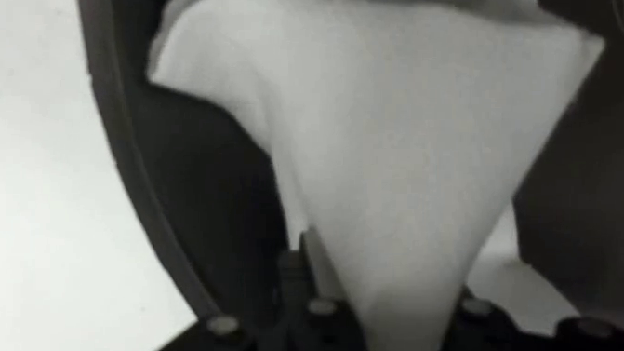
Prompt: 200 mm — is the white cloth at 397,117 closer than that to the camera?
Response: yes

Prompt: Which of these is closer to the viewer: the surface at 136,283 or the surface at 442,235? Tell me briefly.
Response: Looks like the surface at 442,235.

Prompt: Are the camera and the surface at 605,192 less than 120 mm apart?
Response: no

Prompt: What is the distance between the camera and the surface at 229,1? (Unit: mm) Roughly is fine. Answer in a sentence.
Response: It's about 154 mm away.

